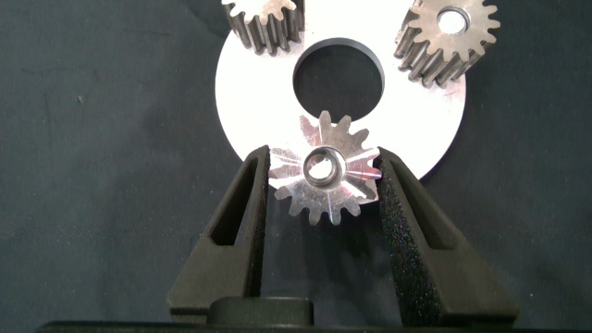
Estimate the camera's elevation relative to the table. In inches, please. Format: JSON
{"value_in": 6.6}
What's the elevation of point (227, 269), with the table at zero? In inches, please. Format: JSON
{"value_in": 3.8}
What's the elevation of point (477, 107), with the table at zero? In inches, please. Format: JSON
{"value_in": 0.0}
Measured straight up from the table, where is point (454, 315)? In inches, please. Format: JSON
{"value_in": 3.9}
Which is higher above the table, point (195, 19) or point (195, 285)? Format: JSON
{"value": "point (195, 285)"}
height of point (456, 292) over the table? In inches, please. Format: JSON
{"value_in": 3.8}
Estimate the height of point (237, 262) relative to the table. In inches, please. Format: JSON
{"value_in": 3.7}
